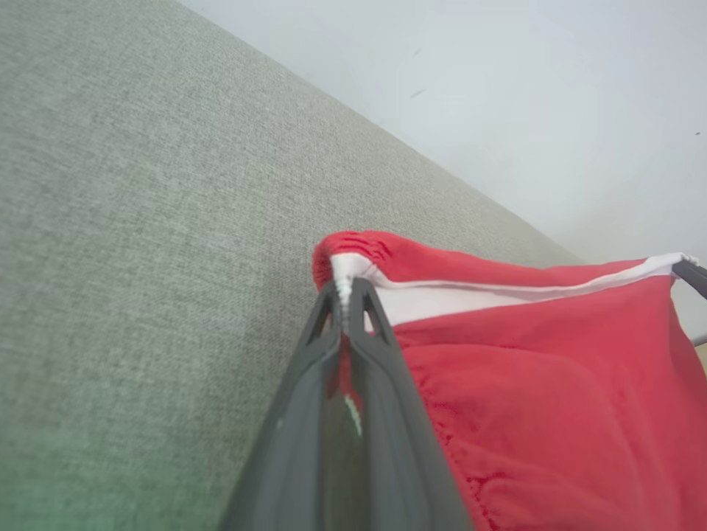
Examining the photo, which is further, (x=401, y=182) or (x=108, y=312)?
(x=401, y=182)

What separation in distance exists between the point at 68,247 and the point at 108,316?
0.022m

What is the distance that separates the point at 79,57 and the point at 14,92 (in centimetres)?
3.5

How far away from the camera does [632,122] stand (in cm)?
48.5

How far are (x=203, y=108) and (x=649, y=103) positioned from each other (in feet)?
1.849

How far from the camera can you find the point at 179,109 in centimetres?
14.7

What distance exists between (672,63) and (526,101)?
0.173m

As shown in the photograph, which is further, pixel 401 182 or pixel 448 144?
pixel 448 144

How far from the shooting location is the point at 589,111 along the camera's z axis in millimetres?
470

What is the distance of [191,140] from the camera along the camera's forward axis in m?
0.141

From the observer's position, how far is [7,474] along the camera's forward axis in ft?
0.205

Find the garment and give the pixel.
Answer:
(561, 384)

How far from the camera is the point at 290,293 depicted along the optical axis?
0.130 m

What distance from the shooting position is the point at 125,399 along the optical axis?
0.082 meters

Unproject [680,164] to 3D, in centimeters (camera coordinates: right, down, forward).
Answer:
(49.5, -15.4, 54.1)

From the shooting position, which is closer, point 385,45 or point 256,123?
point 256,123

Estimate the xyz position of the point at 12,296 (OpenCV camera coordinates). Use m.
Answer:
(-0.080, 0.007, 0.077)

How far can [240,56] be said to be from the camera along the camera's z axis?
0.715 feet
